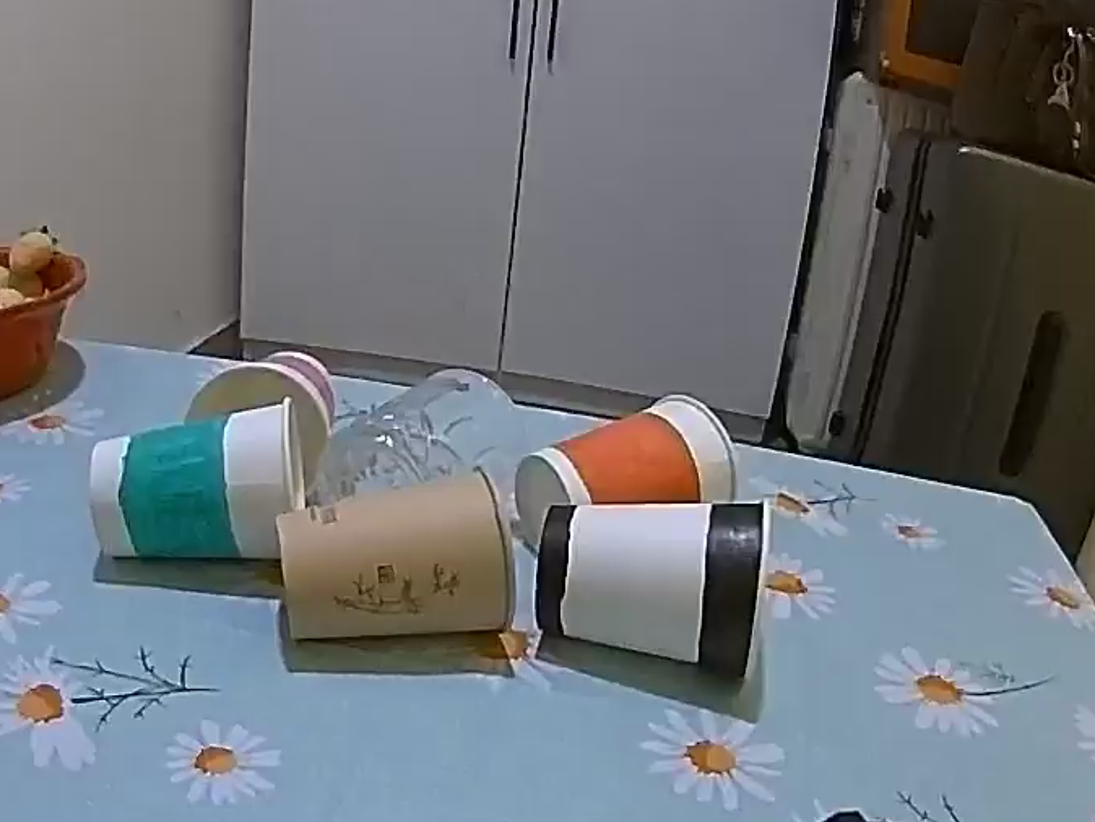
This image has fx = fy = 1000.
Operator: Would the test x < width / 2 evaluate to true for the pink-rimmed cup at (275, 385)?
a) yes
b) no
Robot: a
Operator: After a left-right flip of the image, is the pink-rimmed cup at (275, 385) to the right or left of the black-and-white cup at (657, 585)?
a) left
b) right
Robot: b
Operator: Suppose a pointer is wrongly resting on the black-and-white cup at (657, 585) instead of the teal-banded cup at (194, 496). To fix it, should it slide left or right in the picture?
a) left
b) right
Robot: a
Operator: Would pushing the orange cup at (632, 455) to the right, as seen from the camera, move it toward the teal-banded cup at (194, 496)?
a) yes
b) no
Robot: b
Operator: If something is placed just left of the orange cup at (632, 455) in the picture, is it on the side of the orange cup at (632, 455) that faces the brown paper cup at (397, 577)?
a) yes
b) no
Robot: a
